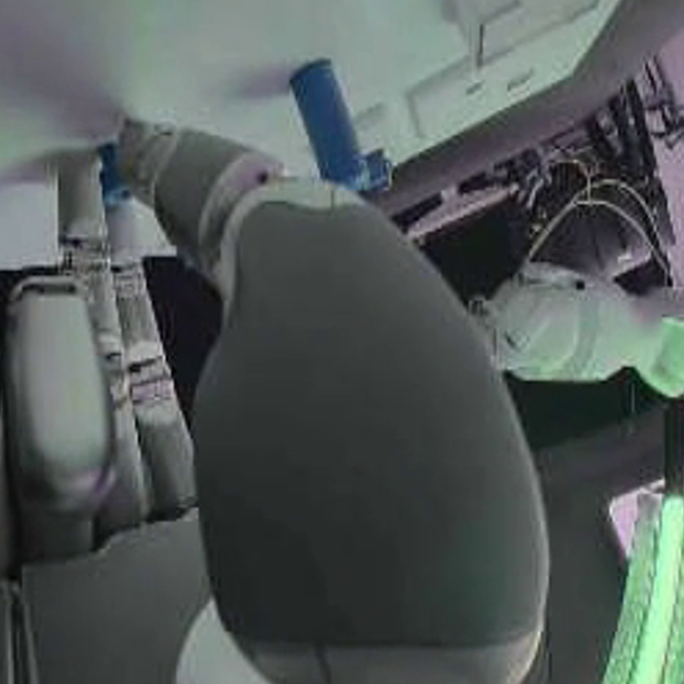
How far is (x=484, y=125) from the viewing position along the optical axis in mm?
360

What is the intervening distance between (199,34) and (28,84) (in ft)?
0.17

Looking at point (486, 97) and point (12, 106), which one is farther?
point (486, 97)

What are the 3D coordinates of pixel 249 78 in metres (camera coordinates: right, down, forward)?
(-0.031, -0.081, 0.124)

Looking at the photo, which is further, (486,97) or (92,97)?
(486,97)

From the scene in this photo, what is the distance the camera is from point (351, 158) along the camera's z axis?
11.5 centimetres

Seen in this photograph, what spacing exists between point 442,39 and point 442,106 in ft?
0.21

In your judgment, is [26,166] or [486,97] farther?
[486,97]

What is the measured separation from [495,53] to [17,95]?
18.7 cm

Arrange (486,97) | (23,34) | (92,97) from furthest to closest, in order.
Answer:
(486,97) → (92,97) → (23,34)

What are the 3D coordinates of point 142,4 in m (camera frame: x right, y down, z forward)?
(-0.045, -0.069, 0.067)

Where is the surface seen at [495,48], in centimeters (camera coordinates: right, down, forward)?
(7.4, -9.7, 14.1)

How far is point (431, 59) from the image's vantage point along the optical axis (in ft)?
0.57

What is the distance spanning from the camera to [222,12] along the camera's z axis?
8.6 centimetres

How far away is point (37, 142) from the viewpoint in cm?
8.5

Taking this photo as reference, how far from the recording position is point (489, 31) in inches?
4.91

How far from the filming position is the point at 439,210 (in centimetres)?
171.6

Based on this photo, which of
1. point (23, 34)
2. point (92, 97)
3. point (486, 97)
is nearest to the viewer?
point (23, 34)

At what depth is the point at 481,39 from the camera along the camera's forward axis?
0.425 feet

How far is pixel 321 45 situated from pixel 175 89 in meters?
0.06

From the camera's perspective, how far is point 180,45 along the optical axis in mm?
89

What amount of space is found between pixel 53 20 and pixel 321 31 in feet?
0.30
